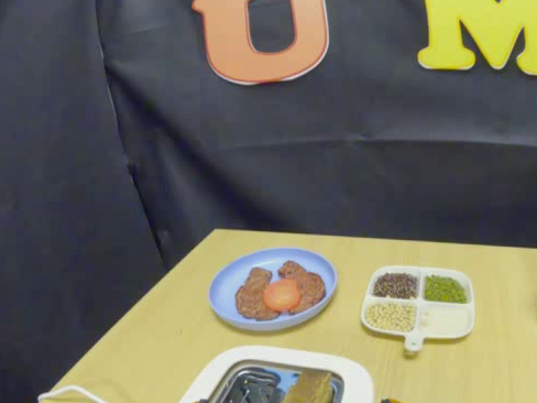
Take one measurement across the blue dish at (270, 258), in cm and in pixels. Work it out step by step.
Real size ≈ 20.2 cm
Opposite edges: (209, 289), (335, 289)
Size in the image = 335 - 209 = 126 px
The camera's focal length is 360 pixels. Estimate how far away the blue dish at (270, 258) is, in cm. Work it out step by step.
Depth = focal length · real size / size in the image = 360 · 20.2 / 126 = 57.7 cm
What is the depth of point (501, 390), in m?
0.33
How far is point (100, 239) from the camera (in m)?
0.79
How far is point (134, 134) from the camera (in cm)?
76.1
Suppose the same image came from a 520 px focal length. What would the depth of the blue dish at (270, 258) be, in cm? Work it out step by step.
Depth = focal length · real size / size in the image = 520 · 20.2 / 126 = 83.4 cm
